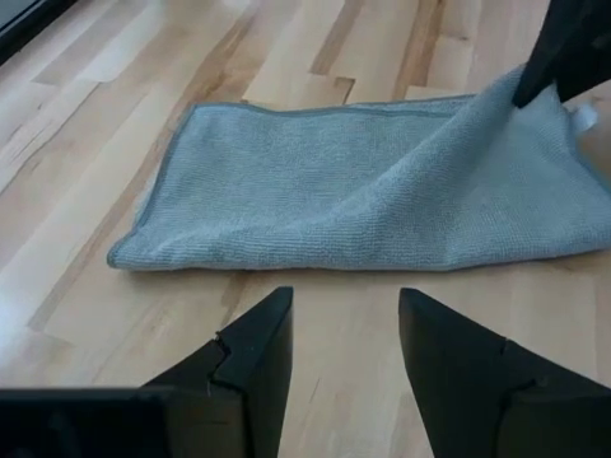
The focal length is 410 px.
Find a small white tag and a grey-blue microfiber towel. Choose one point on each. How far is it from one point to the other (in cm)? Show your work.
Small white tag: at (583, 115), depth ~ 28.6 cm
Grey-blue microfiber towel: at (442, 183), depth ~ 26.8 cm
Offset in the image plane ~ 11.7 cm
Depth offset = 28.6 - 26.8 = 1.8 cm
Total distance = sqrt(offset in the image plane**2 + depth offset**2) = sqrt(11.7**2 + 1.8**2) = 11.8 cm
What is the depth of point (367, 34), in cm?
37.8
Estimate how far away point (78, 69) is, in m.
0.40
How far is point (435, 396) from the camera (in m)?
0.08
